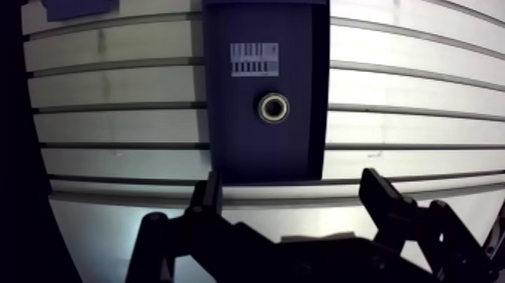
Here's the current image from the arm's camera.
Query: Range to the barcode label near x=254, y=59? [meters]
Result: Around 0.296 m.
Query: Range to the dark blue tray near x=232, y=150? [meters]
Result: Around 0.335 m.
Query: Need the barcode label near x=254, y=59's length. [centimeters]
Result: 5.2 cm end to end.
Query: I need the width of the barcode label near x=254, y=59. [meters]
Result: Approximately 0.036 m.
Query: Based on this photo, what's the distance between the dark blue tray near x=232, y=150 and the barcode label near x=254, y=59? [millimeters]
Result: 107 mm or so.
